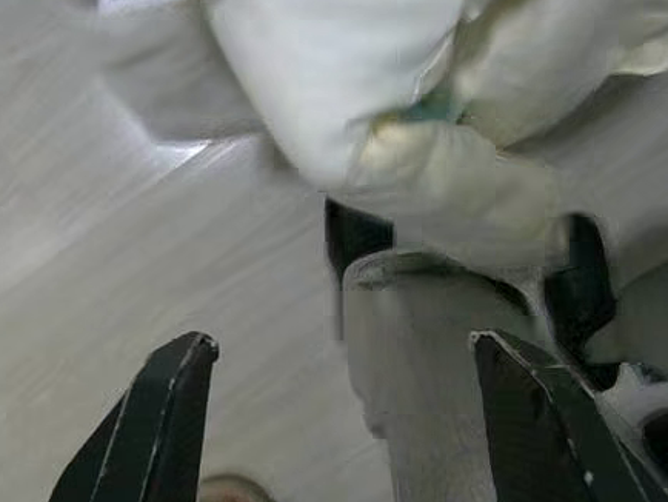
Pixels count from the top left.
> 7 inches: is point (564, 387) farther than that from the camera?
no
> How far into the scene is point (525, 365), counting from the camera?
3.7 inches
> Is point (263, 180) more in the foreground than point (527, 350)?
no
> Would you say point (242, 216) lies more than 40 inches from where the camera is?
no
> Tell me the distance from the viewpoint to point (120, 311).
24.0 inches
